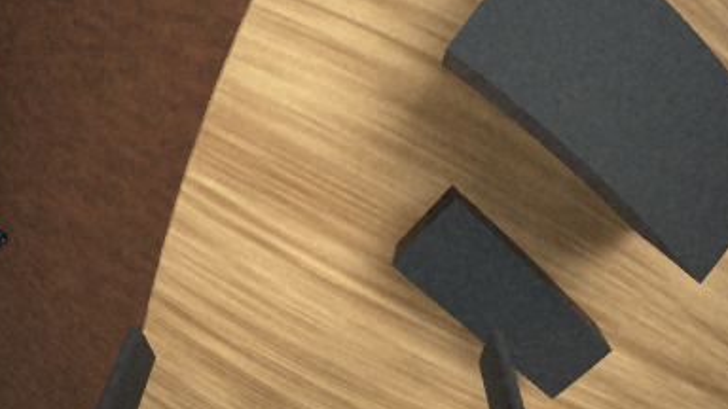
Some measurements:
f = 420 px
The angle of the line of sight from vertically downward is 17 degrees.
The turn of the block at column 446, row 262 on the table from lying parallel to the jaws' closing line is 40 degrees.
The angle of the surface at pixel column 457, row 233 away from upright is 90 degrees.
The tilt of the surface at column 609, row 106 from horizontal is 0 degrees.
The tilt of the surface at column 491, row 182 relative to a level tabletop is 0 degrees.
